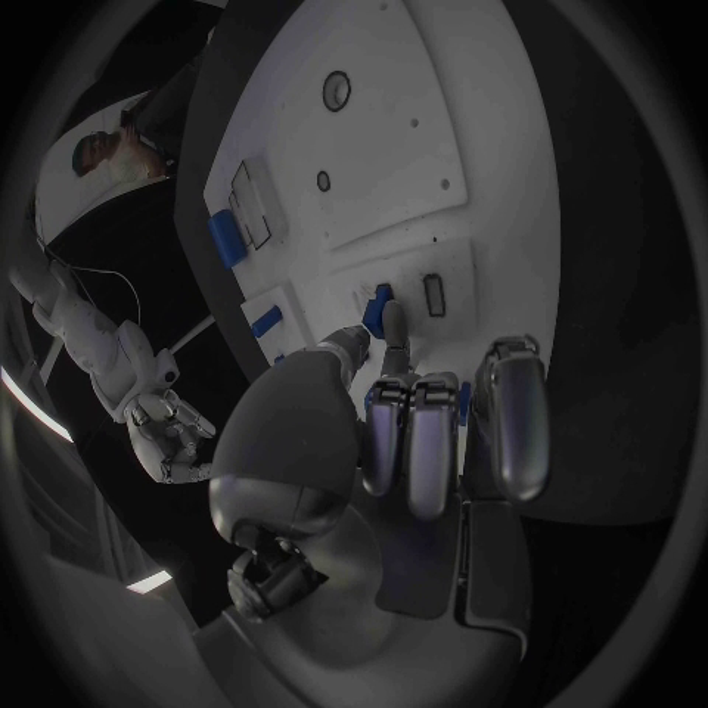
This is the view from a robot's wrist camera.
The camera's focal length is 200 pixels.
- Roughly how much farther back than pixel 502,205 is pixel 182,356?
- 36.5 inches, approximately.
- What's the depth of pixel 407,266 in this frame?
- Close to 4.7 inches.
- Is pixel 350,257 more remote from the camera than pixel 227,223? Write 1 for yes and 0 for no.
- 0
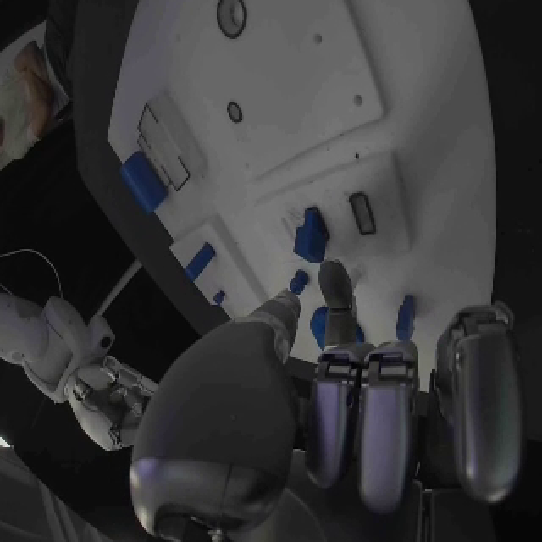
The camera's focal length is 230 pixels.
- What's the depth of the pegs at 310,231 in this frame?
- Close to 5.8 inches.
- Is pixel 403,82 more remote from the camera than pixel 219,271? Write 1 for yes and 0 for no.
- 0
